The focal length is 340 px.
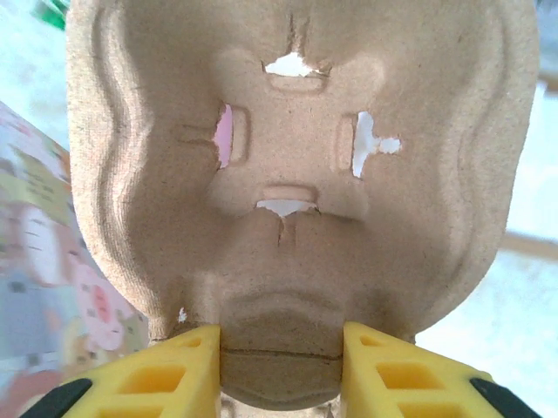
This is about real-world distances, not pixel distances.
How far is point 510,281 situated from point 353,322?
0.39m

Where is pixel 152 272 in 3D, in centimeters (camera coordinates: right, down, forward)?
(-3.3, 1.5, 8.8)

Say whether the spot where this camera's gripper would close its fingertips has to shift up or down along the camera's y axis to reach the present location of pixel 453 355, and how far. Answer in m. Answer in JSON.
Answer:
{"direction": "down", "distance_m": 0.118}

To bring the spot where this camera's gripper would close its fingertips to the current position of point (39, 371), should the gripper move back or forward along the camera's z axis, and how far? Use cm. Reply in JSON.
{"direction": "forward", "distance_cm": 6.5}

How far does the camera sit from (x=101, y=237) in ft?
0.27

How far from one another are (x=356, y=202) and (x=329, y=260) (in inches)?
0.78

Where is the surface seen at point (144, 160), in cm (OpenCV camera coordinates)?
(-3.2, -1.2, 8.0)

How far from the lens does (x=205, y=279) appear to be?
9.3 cm

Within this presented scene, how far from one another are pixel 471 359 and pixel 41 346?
1.269ft

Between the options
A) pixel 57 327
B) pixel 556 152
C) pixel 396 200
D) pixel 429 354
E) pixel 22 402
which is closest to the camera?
pixel 429 354

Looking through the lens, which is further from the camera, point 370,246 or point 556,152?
point 556,152

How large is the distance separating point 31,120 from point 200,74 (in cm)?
51.4

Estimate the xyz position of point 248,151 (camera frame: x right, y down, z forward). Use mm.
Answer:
(-9, -17, 98)

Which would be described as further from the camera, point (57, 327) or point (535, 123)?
point (535, 123)

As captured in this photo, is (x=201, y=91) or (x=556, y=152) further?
(x=556, y=152)

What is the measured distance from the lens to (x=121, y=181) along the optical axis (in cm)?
8.0

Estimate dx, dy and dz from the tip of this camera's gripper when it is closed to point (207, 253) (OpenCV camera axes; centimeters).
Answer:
(-2.1, -2.4, 0.3)

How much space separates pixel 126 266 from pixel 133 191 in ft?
0.06

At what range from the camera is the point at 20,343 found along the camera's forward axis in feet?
0.51

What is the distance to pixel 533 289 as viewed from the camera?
0.38 metres

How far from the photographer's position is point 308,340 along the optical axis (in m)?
0.09

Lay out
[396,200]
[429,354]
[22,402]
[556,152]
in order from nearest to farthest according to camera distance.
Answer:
[429,354] → [396,200] → [22,402] → [556,152]

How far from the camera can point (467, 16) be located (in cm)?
7.1

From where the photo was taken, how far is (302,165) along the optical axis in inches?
3.91

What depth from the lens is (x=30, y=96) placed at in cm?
48.8

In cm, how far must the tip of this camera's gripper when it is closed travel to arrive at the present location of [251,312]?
1.5
